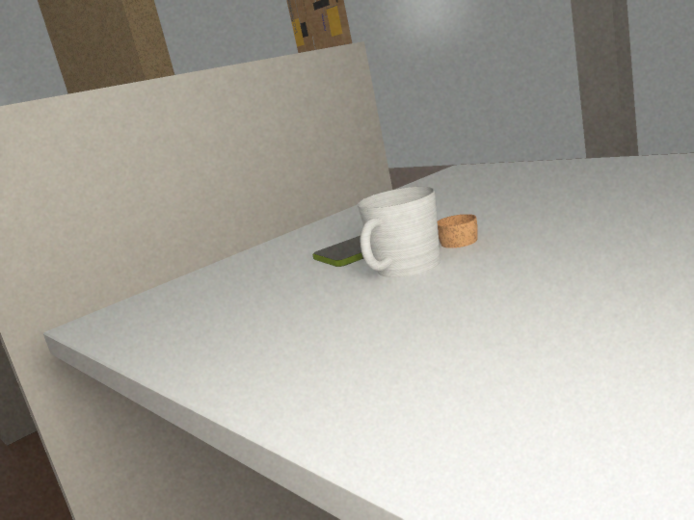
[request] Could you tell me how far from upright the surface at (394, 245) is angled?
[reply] 5 deg
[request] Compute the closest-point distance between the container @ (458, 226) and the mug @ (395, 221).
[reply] 0.8in
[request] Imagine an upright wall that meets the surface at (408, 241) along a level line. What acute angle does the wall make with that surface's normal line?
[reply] 85 deg
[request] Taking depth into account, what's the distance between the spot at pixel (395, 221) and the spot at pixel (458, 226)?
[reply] 4.1in
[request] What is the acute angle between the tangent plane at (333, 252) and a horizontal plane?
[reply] 0 deg
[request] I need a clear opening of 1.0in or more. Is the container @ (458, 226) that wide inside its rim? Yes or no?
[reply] yes
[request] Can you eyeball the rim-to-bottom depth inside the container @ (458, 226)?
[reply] 0.9in
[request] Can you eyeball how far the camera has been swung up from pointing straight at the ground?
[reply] 74 deg
